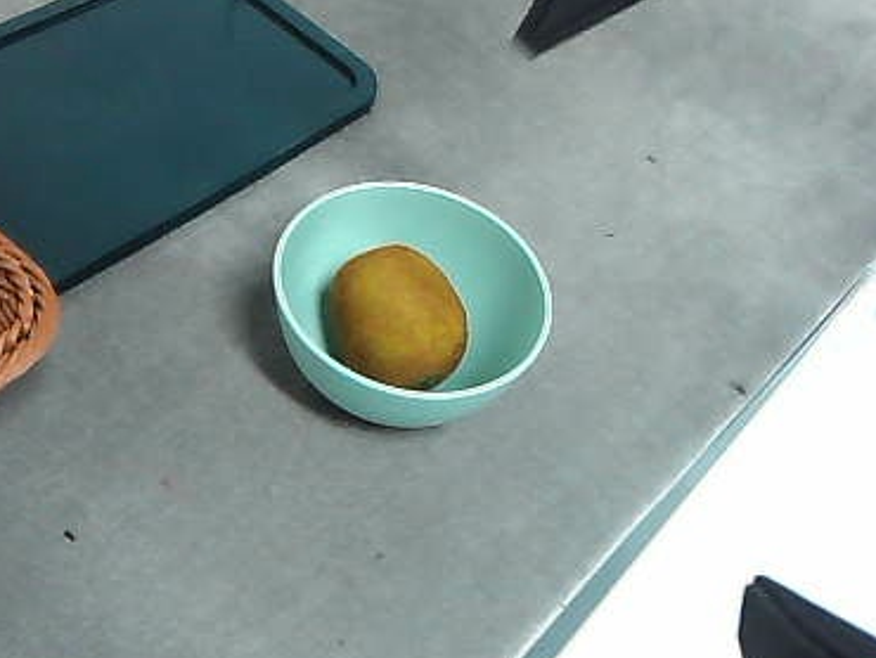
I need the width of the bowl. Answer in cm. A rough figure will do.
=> 12 centimetres
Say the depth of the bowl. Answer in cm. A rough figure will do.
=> 49 centimetres
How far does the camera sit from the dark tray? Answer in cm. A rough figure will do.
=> 56 centimetres
